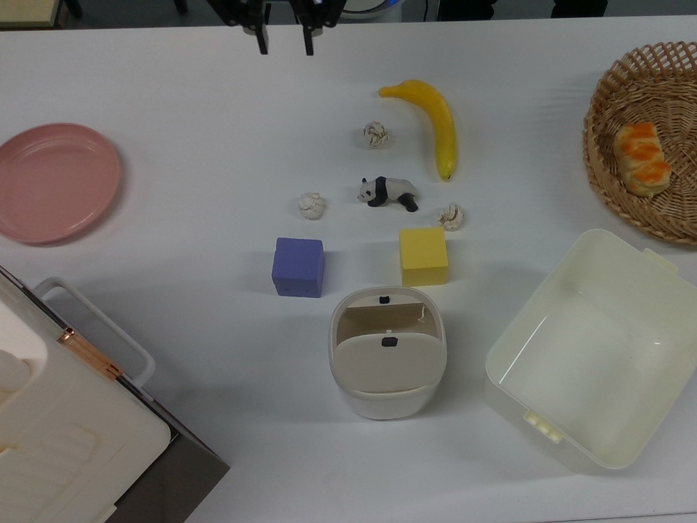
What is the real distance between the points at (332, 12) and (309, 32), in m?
0.037
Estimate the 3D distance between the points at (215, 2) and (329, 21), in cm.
10.3
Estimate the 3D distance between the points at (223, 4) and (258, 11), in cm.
3.2
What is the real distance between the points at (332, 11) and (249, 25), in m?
0.083
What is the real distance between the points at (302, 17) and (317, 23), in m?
0.019
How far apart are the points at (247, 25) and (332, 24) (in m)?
0.080
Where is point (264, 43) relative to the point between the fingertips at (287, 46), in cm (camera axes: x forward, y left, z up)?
-1.2, 2.0, 0.0
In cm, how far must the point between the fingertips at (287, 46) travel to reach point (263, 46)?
2.4
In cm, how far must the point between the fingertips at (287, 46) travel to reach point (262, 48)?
2.7
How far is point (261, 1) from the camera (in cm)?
58.0
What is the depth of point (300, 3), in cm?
58.4
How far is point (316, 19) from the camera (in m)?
0.618
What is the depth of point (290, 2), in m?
0.583
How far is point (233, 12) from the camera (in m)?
0.605
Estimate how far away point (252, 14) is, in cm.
59.6
